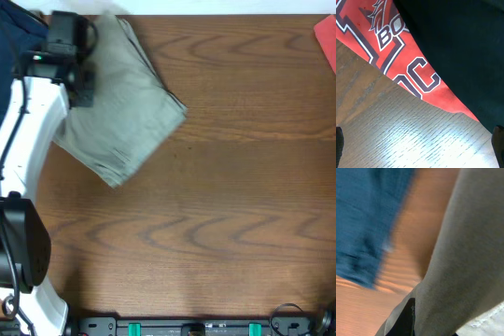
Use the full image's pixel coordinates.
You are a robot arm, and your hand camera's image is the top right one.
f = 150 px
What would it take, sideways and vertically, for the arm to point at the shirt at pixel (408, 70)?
left 0.012 metres, then up 0.002 metres
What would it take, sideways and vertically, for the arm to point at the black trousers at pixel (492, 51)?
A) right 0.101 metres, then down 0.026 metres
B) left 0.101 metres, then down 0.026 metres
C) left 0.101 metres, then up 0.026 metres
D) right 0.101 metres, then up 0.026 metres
D)
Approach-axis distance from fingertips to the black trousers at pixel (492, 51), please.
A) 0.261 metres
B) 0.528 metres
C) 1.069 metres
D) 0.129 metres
D)
